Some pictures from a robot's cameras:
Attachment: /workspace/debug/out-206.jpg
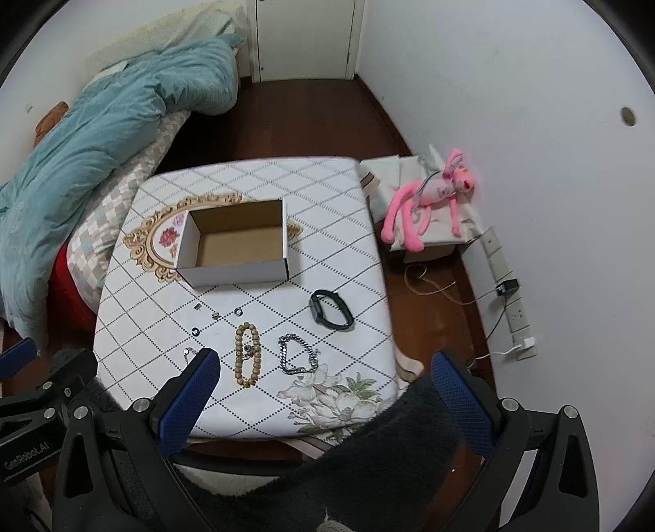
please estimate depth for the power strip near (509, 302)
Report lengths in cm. Close to 62.9 cm.
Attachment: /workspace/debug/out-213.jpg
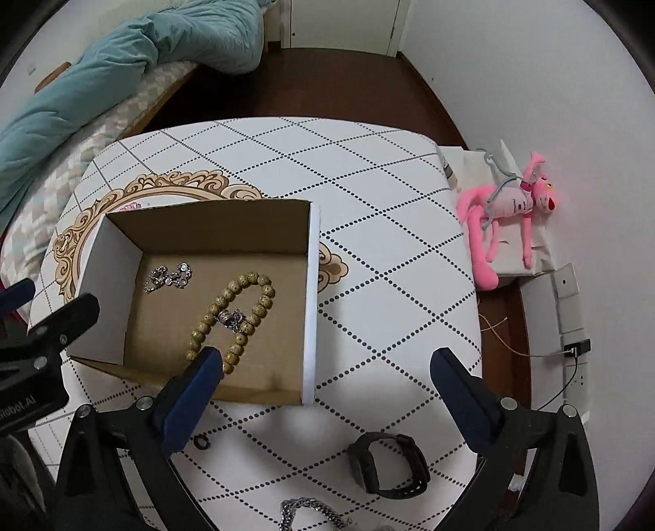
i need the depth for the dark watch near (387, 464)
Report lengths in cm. 15.5 cm from the camera.
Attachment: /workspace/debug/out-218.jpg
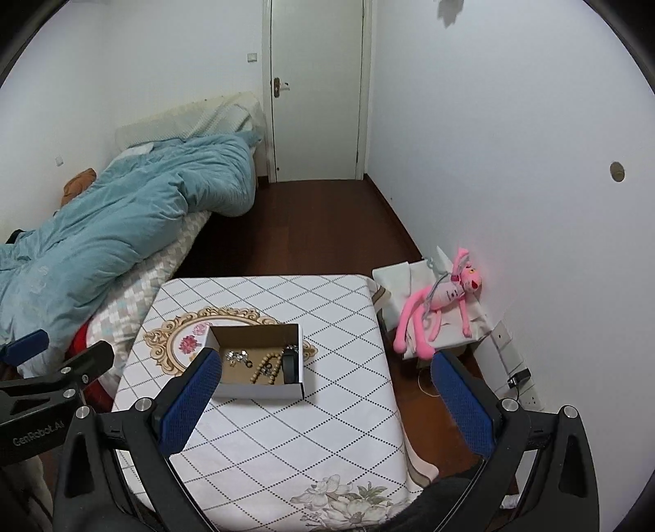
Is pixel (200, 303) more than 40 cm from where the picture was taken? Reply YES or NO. YES
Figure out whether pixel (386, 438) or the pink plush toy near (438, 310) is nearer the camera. Pixel (386, 438) is closer.
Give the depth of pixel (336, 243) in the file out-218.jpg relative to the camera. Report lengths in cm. Estimated at 153.2 cm.
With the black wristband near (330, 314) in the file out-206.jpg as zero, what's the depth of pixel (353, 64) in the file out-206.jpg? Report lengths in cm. Approximately 125.7 cm.
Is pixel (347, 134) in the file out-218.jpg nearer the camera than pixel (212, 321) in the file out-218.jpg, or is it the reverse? I'd say pixel (212, 321) in the file out-218.jpg.
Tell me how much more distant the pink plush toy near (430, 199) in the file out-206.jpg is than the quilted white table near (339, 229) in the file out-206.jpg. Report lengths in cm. 34.8 cm behind.
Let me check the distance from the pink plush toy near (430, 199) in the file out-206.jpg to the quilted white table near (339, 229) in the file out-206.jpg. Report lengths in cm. Close to 52.5 cm.
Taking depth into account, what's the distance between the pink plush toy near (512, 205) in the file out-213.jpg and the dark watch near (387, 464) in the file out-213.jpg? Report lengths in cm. Straight line: 65.3 cm.
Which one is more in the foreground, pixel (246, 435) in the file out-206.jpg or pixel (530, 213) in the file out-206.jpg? That would be pixel (246, 435) in the file out-206.jpg.
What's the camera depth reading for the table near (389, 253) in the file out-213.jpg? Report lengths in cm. Close to 22.1 cm.
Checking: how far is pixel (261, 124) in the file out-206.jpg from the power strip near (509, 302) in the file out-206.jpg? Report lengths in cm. Around 159.8 cm, point to point.
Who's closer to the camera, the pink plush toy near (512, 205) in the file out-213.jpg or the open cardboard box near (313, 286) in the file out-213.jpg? It looks like the open cardboard box is nearer.
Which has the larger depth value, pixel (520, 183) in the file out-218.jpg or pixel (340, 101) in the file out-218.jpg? My answer is pixel (340, 101) in the file out-218.jpg.
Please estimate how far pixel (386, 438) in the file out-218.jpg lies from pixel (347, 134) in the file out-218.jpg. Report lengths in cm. Estimated: 231.8 cm.
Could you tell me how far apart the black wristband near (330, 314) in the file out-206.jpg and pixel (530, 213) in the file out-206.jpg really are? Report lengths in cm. I'd say 60.8 cm.
